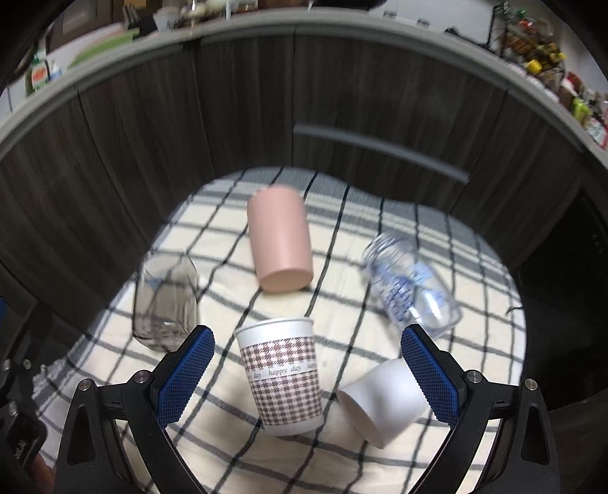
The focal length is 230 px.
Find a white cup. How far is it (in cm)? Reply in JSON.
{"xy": [380, 404], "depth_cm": 14.4}
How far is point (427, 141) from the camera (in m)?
0.556
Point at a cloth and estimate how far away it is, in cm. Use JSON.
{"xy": [220, 438], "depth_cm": 16.7}
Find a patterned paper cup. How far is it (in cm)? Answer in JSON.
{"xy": [277, 349], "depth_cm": 16.7}
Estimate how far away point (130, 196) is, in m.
0.564
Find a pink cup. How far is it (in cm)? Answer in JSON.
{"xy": [279, 235], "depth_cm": 23.7}
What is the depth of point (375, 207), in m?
0.360
